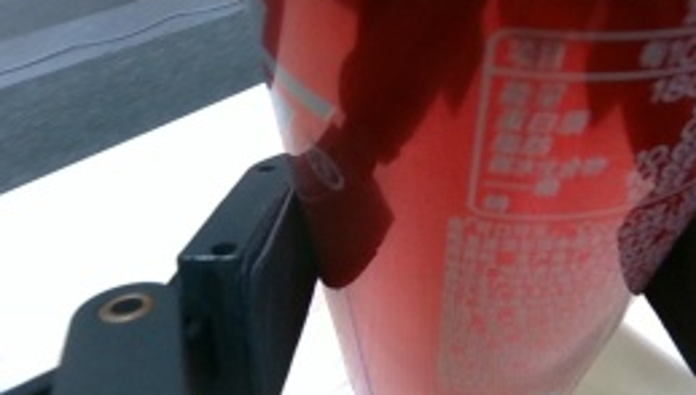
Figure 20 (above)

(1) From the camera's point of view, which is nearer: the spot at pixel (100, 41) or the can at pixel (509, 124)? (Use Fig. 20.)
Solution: The can at pixel (509, 124)
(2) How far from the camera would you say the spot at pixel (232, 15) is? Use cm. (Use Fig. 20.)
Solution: 165.0 centimetres
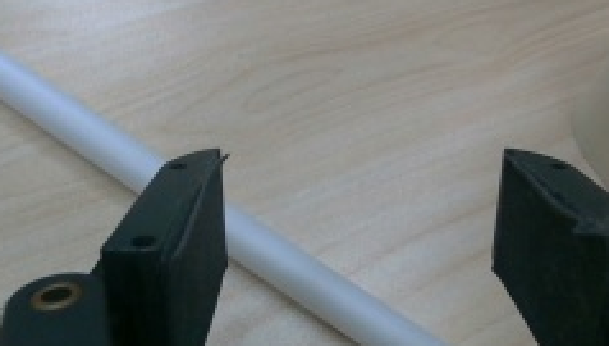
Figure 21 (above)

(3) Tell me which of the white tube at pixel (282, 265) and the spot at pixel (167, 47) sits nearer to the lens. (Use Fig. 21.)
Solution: The white tube at pixel (282, 265)
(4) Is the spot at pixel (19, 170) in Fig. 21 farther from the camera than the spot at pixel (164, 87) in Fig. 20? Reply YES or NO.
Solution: NO
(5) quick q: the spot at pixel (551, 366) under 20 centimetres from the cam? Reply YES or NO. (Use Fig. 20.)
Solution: YES
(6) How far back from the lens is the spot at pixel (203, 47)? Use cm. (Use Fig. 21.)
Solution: 19.1 centimetres
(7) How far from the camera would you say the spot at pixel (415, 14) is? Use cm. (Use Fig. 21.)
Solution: 20.7 centimetres
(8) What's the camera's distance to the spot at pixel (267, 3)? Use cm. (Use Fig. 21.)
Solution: 20.4 centimetres
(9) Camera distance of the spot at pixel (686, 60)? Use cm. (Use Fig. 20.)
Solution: 4.4 centimetres
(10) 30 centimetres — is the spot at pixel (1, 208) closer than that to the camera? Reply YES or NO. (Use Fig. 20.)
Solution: NO
